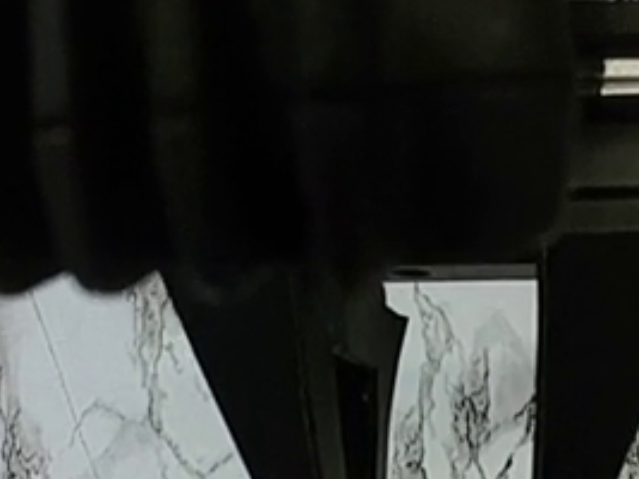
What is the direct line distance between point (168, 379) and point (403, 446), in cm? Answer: 10.7
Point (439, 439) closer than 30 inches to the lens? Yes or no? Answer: yes
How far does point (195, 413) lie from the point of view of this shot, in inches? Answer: 13.2
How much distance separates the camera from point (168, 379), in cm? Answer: 34.4
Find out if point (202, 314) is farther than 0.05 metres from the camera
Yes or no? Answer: yes
